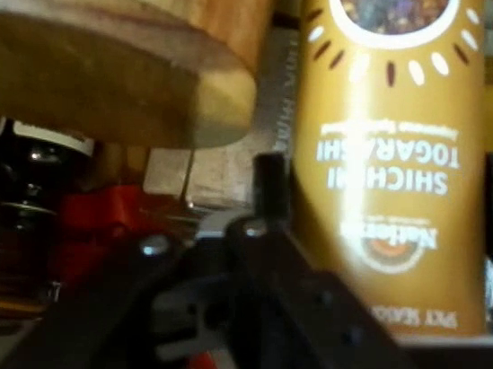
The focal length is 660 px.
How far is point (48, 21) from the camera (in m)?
0.122
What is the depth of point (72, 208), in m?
0.299
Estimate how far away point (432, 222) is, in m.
0.142
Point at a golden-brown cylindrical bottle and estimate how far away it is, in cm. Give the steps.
Location: (391, 99)
Edge pixels: (297, 110), (482, 110)
Size in pixels = 482 − 297 = 185 px
Actual size ≈ 4.3 cm
Distance from the camera = focal length × actual size / size in pixels = 660 × 4.3 / 185 = 15.3 cm
